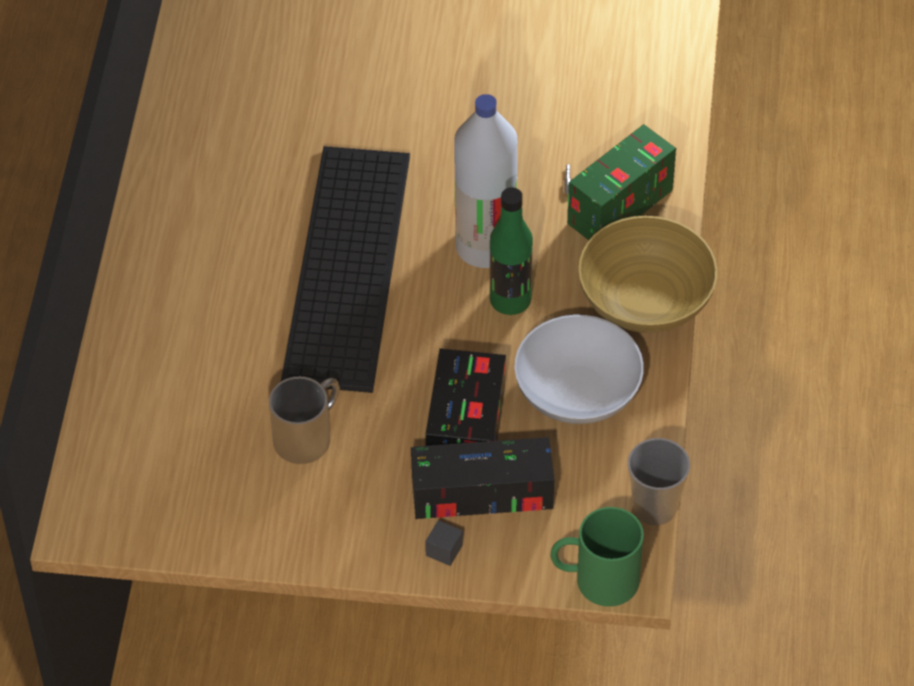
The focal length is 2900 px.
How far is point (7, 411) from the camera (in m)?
3.758
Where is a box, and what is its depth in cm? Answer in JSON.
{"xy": [621, 182], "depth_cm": 415.9}
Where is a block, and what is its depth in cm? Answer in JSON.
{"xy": [444, 543], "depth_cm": 386.6}
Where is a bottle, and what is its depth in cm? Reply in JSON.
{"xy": [482, 178], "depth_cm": 403.0}
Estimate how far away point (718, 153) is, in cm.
521.9
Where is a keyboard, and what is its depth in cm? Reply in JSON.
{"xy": [347, 268], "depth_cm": 417.1}
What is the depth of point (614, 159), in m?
4.185
